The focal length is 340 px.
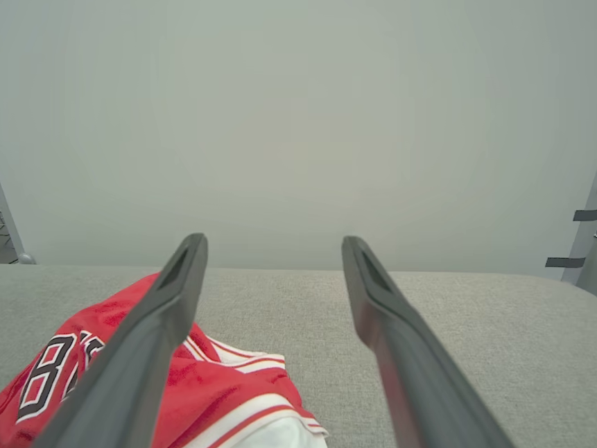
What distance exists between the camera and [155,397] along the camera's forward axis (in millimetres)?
68

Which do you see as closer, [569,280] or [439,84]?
[439,84]

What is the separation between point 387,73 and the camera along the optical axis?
546 millimetres

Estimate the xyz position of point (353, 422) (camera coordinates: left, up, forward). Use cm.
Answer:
(-4.1, -14.8, 26.1)

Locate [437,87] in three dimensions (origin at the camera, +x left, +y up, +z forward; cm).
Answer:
(-21.7, 21.6, 55.0)

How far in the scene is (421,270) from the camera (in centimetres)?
68.2

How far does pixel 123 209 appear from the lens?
690 mm

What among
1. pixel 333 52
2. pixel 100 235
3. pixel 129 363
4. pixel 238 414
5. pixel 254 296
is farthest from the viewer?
pixel 100 235

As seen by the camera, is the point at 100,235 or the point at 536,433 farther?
the point at 100,235

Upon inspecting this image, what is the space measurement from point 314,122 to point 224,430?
48.8cm

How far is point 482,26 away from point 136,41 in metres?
0.551

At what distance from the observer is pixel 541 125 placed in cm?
56.5

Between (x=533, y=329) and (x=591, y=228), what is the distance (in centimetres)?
38.5

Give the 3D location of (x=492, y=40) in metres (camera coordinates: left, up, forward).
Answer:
(-0.287, 0.272, 0.518)

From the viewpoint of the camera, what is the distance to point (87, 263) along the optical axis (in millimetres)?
760

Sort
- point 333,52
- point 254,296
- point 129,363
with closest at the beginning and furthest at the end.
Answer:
point 129,363 → point 254,296 → point 333,52

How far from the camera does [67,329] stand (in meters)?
0.255

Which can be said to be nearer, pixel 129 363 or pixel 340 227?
pixel 129 363

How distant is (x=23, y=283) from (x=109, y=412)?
517 millimetres

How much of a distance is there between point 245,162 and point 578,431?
541mm

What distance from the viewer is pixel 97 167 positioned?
655 millimetres

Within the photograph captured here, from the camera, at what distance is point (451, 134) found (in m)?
0.579

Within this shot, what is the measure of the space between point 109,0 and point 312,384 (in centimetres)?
65.4
